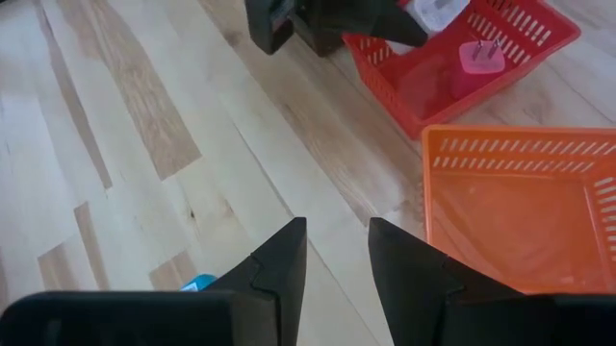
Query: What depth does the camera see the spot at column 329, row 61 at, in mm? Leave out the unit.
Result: 333
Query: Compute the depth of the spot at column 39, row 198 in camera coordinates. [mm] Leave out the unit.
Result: 315
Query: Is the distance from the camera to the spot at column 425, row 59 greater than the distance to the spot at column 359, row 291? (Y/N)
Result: Y
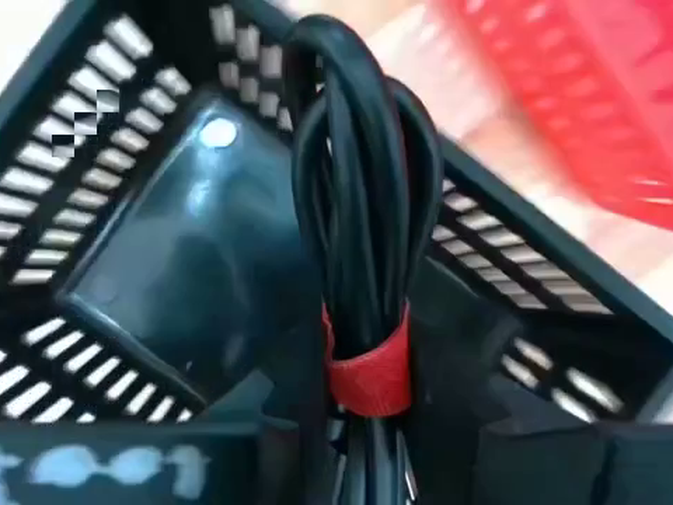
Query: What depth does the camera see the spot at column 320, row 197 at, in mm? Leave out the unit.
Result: 100
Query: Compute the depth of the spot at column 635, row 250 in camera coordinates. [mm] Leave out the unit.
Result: 154
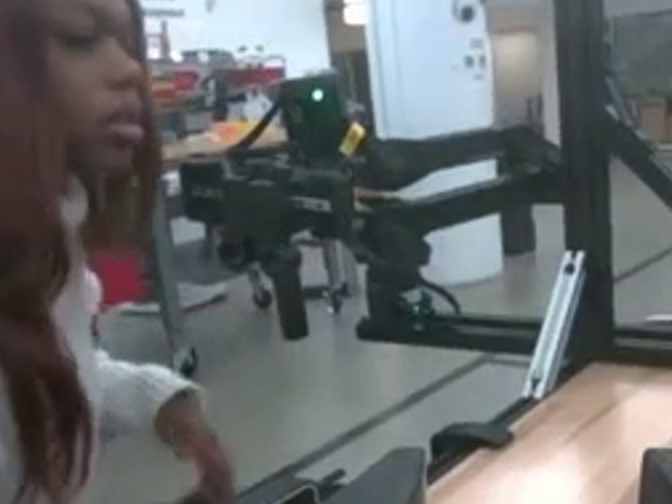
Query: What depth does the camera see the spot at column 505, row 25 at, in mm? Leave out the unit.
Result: 4143
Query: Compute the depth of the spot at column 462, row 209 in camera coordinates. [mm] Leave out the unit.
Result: 850
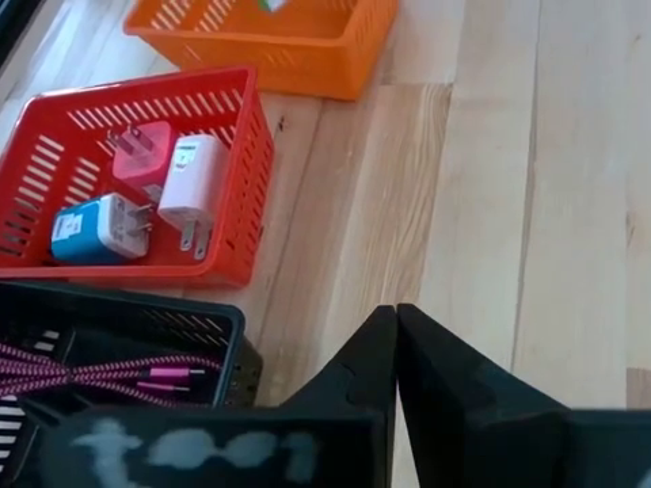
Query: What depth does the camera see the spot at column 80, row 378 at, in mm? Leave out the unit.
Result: 205
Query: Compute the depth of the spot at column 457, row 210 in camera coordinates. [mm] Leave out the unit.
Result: 215
